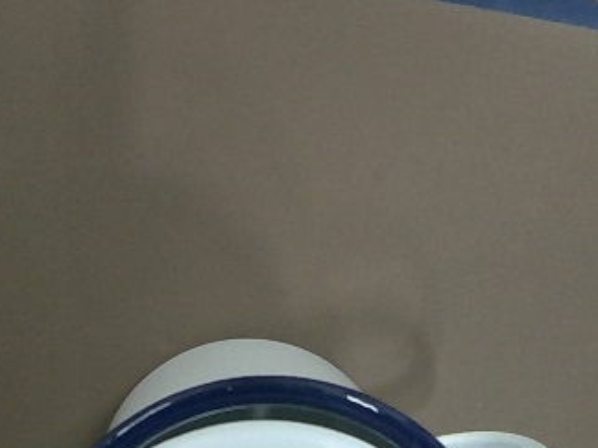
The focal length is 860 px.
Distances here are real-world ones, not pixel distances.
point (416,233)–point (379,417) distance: 11.2 centimetres
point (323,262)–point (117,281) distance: 7.0 centimetres
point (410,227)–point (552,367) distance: 6.8 centimetres
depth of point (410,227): 29.3 centimetres
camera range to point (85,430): 28.3 centimetres
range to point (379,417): 19.0 centimetres
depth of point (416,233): 29.3 centimetres
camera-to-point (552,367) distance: 29.8 centimetres
